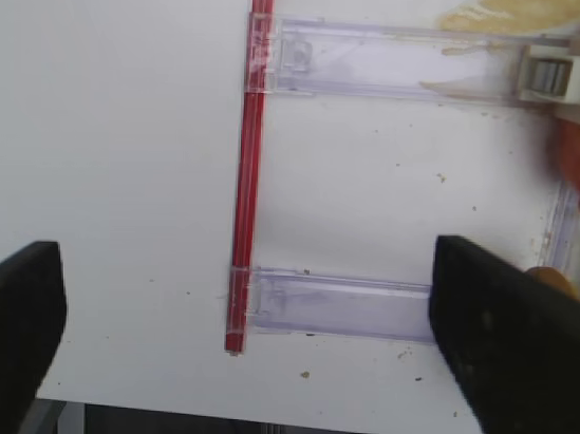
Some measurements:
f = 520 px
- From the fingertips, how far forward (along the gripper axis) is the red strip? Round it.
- I'd say 15 cm.
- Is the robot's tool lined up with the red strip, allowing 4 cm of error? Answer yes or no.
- No.
